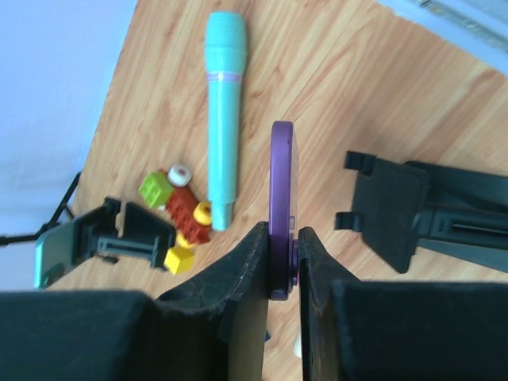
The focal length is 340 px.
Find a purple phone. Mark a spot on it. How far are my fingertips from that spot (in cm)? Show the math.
Where the fingertips would meet: pixel (284, 229), depth: about 14.9 cm
Purple phone: pixel (282, 171), depth: about 12.4 cm
Forward = object depth - fingertip depth = 12.4 - 14.9 = -2.5 cm
Right of the fingertips: about 0.0 cm
Down from the fingertips: about -2.4 cm
Total distance = sqrt(forward^2 + right^2 + down^2) = sqrt((-2.5)^2 + 0.0^2 + (-2.4)^2) = 3.5 cm
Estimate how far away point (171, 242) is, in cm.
46.7
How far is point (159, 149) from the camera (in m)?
0.477
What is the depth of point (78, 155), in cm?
58.8
